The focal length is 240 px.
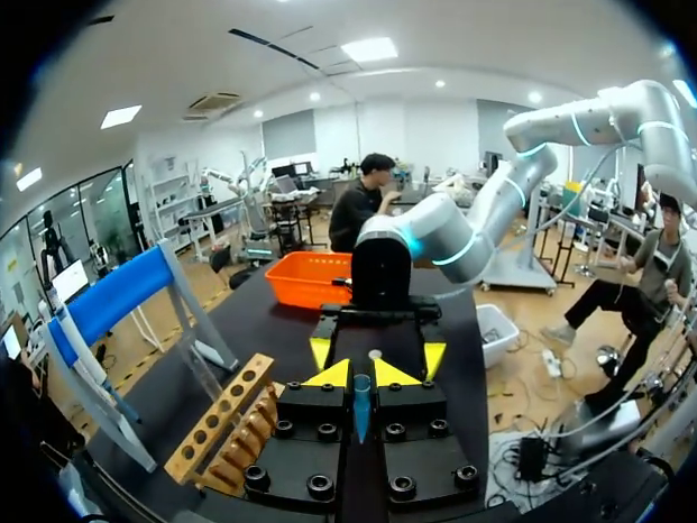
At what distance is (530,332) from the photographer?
51.12 inches

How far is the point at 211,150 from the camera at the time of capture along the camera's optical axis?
4293 mm

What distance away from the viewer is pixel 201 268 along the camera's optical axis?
2.91 meters

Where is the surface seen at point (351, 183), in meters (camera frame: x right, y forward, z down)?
(0.022, 1.738, -0.590)

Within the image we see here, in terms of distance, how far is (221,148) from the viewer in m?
4.54

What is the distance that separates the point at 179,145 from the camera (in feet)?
11.47

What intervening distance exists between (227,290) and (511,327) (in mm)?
2513

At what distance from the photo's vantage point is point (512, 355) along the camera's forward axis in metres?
1.17

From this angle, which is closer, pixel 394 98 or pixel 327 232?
pixel 327 232

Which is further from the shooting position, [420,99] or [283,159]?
[283,159]

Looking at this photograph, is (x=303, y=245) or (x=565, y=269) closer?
(x=565, y=269)

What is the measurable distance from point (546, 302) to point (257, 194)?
11.272 feet

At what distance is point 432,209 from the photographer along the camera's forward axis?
0.36 meters

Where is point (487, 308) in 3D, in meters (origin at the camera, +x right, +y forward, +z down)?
(0.827, 1.230, 0.272)

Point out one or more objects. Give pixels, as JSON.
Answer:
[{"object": "thin bluish test tube", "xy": [359, 407]}]

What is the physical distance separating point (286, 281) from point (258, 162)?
3.25m

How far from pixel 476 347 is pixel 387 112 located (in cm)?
523.8

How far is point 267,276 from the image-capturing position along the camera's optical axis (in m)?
0.57
